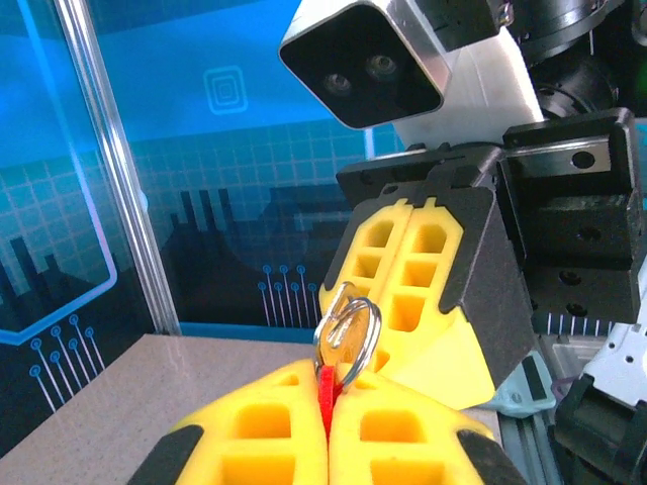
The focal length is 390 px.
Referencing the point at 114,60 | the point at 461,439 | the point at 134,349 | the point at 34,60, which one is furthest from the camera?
the point at 134,349

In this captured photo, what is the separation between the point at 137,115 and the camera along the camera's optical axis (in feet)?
2.45

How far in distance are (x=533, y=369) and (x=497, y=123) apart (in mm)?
567

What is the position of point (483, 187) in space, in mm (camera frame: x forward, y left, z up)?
(113, -46, 16)

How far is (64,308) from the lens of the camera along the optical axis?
0.68 metres

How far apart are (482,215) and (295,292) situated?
2.326ft

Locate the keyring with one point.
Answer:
(324, 397)

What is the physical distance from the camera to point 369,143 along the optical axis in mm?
651

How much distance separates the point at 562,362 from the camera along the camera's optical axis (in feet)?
2.01

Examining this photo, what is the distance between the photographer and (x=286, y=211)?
739mm

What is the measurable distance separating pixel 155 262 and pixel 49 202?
24.3 centimetres

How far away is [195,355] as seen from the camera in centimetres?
76.7

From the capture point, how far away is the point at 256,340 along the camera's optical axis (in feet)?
2.74

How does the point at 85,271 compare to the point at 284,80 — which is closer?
the point at 284,80

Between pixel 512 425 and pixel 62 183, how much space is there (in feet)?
2.65

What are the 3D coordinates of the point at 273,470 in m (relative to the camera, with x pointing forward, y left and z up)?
(0.059, 0.008, -0.035)

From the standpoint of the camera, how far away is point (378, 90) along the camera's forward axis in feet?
0.39

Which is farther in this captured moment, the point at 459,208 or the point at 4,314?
the point at 4,314
